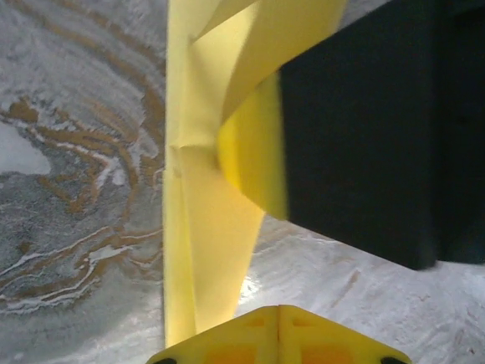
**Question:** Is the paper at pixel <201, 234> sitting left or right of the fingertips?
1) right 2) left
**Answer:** 2

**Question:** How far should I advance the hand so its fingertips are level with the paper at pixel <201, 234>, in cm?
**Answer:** 3 cm

